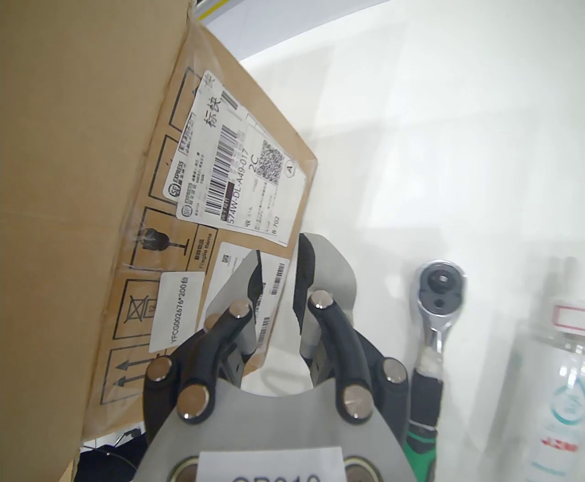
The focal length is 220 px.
The image puts the spot at (392, 438) at a depth of 2.0 inches.
When the spot at (228, 294) and the spot at (463, 249) are compared by distance to the camera, the closer is the spot at (228, 294).
From the lens, the spot at (528, 137) is about 5.6 inches away.
Comparing the spot at (518, 390) with the spot at (353, 289), the object at greater depth is the spot at (518, 390).
The spot at (518, 390) lies at a distance from the spot at (353, 289) of about 5.9 inches.
Between the spot at (528, 137) and the spot at (463, 249), the distance is 3.7 inches.
